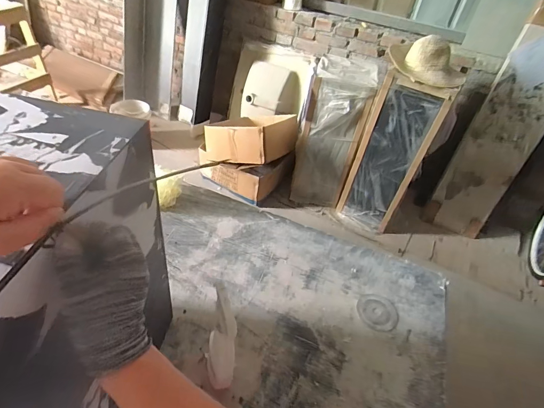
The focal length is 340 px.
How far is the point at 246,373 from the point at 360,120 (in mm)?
1322

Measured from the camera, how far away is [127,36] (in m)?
2.269

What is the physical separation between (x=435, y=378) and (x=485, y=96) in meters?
1.446

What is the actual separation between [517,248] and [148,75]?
259.7cm

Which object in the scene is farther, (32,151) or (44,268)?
(32,151)

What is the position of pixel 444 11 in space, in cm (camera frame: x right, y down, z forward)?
(86.9, -97.3, 175.0)

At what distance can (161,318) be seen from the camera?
68.7 cm

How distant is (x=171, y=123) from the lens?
95.63 inches

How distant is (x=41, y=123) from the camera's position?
0.402 m

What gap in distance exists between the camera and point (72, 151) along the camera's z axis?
36.8 cm

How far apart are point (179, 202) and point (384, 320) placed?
0.667m

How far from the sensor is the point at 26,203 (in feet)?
0.808

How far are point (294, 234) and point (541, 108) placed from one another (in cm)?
135.6

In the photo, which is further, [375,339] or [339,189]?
[339,189]

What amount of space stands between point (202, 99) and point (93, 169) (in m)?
2.100

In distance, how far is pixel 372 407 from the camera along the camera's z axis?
0.709 meters

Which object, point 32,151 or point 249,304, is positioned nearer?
point 32,151

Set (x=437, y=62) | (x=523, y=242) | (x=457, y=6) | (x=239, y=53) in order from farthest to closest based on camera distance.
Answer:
(x=239, y=53)
(x=523, y=242)
(x=457, y=6)
(x=437, y=62)

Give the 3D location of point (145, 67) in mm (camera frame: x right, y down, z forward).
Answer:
(-918, -990, 2412)

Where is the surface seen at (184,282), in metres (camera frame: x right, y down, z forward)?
(-0.218, 0.195, 0.836)

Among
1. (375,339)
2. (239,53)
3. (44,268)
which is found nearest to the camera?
(44,268)

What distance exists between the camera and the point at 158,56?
2376 mm

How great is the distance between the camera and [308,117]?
1753 mm
